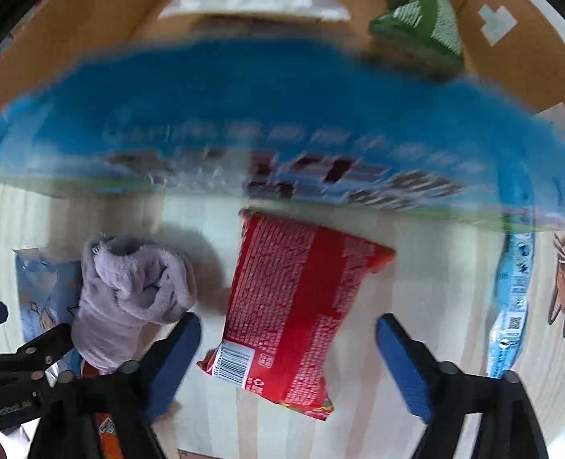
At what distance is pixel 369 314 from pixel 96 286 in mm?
160

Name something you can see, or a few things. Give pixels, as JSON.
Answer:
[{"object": "red snack bag", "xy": [293, 308]}, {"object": "blue printed box wall", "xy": [248, 115]}]

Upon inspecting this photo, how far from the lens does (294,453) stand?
13.5cm

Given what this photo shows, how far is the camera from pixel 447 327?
14.1 cm

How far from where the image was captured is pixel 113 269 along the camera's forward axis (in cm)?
10.5

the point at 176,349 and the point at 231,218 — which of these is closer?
the point at 176,349

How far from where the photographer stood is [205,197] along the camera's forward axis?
14.6cm

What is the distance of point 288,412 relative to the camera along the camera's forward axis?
13.8 centimetres

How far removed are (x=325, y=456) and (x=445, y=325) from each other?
13.7cm

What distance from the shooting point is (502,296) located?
0.13 m

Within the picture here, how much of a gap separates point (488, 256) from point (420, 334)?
8.2 centimetres

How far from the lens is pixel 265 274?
0.362 ft

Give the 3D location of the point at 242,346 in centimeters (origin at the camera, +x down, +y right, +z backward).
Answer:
(5.5, -1.9, -10.9)

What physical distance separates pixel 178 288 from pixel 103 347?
64 mm

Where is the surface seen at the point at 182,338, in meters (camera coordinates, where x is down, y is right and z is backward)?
(0.043, -0.040, -0.089)

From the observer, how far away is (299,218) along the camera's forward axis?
14.3 cm

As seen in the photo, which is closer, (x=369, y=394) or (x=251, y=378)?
(x=251, y=378)

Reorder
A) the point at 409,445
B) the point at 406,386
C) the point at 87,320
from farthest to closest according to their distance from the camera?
the point at 409,445 → the point at 87,320 → the point at 406,386
